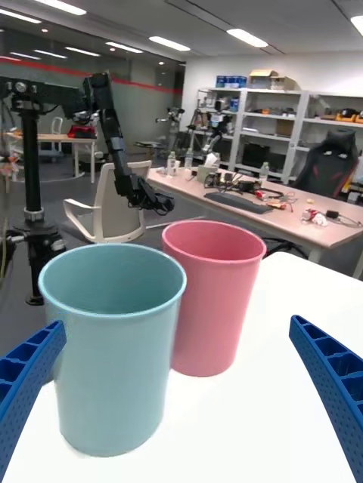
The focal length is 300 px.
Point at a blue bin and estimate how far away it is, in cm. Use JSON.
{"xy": [113, 344], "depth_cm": 28.6}
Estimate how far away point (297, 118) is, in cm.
638.7
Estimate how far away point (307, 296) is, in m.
0.765
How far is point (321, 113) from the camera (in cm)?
629.4
